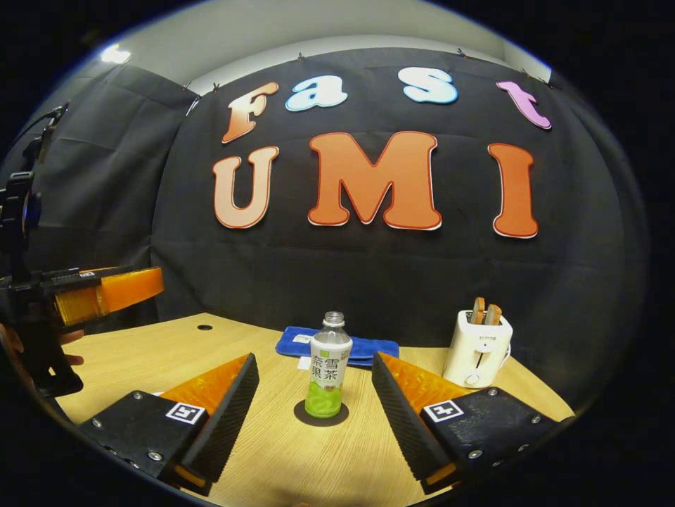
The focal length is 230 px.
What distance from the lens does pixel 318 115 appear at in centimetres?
63.3

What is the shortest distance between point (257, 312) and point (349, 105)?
0.85 metres

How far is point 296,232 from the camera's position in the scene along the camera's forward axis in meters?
0.64

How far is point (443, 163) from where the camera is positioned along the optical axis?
52.7 centimetres

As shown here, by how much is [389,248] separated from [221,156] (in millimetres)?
732

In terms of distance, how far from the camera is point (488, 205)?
0.50m

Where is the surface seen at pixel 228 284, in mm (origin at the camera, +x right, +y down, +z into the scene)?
(-372, 118, 696)

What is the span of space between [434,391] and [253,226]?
69.0 centimetres

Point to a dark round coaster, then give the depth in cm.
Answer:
(301,417), 25.7 cm

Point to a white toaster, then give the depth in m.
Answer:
[478,348], 0.340 m

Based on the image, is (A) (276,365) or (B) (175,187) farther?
(B) (175,187)

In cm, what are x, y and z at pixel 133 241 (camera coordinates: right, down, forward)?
(-79.6, -6.5, 60.9)

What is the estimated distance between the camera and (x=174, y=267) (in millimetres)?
707

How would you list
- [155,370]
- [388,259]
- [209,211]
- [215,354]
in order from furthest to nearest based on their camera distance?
[209,211] → [388,259] → [215,354] → [155,370]

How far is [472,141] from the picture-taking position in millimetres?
499

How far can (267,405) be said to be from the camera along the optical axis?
0.906ft

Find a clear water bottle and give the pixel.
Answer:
[329, 366]

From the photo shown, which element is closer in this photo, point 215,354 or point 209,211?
point 215,354

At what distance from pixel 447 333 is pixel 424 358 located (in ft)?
0.37

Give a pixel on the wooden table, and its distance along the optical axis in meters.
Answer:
(155, 352), 0.344 meters

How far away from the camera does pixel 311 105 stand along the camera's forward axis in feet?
2.11
